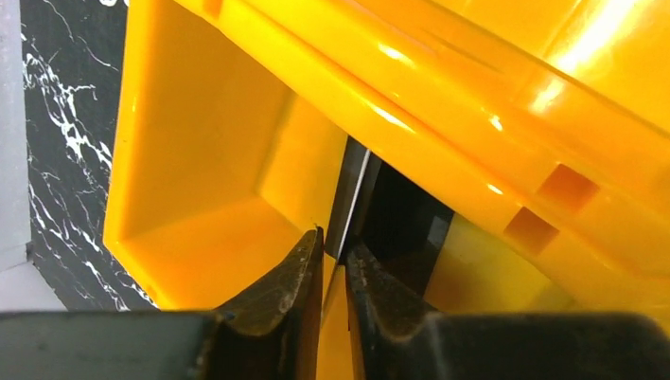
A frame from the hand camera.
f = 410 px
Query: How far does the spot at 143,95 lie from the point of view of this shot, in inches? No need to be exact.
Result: 5 in
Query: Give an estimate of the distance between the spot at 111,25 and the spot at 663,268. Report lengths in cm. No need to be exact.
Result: 31 cm
